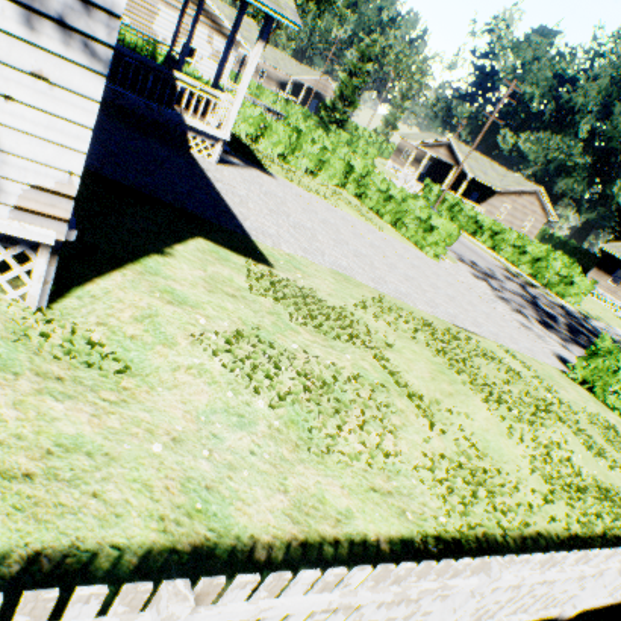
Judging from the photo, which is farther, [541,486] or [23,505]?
[541,486]

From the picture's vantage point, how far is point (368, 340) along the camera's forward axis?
8451mm

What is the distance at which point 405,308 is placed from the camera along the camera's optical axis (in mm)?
12673

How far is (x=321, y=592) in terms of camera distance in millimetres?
2618

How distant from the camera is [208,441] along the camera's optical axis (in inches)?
191

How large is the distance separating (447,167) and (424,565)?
65.6 meters

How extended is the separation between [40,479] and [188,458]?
138 cm

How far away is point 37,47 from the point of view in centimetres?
401

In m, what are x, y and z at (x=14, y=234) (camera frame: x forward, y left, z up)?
(4.56, 2.88, 0.73)

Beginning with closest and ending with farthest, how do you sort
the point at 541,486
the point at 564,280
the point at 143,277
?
1. the point at 143,277
2. the point at 541,486
3. the point at 564,280

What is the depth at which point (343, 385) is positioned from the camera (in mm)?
6666

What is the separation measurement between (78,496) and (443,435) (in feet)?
17.9

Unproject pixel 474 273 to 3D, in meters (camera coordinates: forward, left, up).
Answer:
(30.03, -9.65, 2.06)

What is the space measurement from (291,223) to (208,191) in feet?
10.1

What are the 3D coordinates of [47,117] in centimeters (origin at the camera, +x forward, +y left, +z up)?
(429, 234, 170)

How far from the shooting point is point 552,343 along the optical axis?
23.1 metres

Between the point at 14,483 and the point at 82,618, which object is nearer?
the point at 82,618

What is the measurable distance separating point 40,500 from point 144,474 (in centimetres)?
89

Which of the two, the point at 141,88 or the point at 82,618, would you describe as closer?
the point at 82,618

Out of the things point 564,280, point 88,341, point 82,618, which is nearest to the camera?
point 82,618

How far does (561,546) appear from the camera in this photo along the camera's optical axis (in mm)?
6731

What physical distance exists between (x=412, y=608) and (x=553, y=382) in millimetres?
15858

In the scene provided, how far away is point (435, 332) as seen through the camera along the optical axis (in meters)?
11.3
